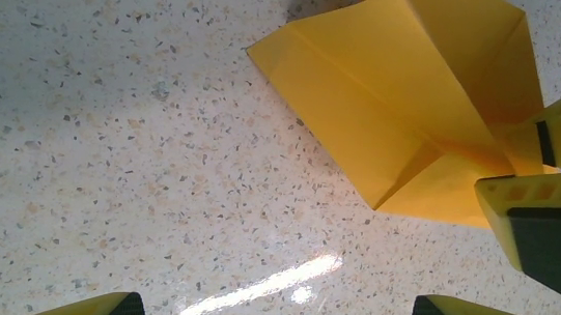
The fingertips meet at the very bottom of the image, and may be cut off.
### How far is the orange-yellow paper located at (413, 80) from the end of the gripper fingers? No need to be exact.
13 cm.

